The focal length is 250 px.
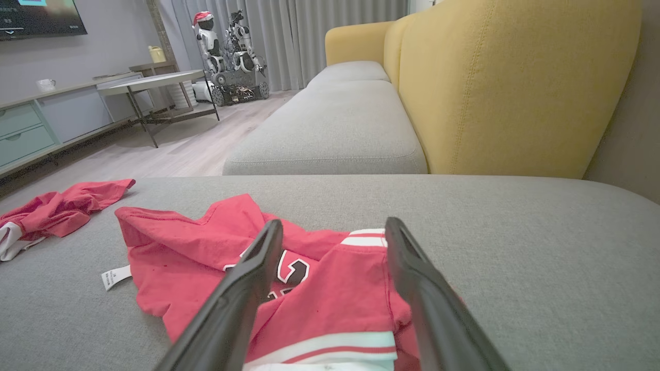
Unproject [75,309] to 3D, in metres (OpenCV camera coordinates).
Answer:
(-0.277, 0.112, 0.263)

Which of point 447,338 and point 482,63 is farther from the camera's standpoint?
point 482,63

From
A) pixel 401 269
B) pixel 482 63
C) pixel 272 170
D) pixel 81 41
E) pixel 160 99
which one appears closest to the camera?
pixel 401 269

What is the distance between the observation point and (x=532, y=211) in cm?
33.0

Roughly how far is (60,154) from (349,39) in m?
2.841

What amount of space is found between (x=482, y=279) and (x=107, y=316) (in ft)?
1.245

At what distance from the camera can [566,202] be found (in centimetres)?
34.7

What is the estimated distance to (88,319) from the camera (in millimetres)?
252

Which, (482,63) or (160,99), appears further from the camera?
(160,99)

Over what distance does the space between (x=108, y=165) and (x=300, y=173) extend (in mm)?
1862

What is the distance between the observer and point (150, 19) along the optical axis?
9.366 ft

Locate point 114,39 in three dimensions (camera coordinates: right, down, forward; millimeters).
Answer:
(-2202, -1709, 2468)

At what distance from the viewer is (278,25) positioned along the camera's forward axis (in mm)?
3242

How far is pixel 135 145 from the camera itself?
2075mm

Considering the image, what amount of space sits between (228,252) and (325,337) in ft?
0.454

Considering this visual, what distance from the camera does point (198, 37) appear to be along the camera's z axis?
10.180 ft

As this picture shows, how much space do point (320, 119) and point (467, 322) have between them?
2.640 ft

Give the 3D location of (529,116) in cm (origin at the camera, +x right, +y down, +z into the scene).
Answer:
(37.4, -16.9, 46.7)

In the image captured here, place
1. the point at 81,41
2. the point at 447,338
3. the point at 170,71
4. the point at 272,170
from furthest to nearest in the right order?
1. the point at 170,71
2. the point at 81,41
3. the point at 272,170
4. the point at 447,338

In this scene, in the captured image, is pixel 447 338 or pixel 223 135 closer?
pixel 447 338

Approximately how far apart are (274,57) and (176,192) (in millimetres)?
3633

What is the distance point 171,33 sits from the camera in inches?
124.52

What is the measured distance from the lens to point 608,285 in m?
0.227
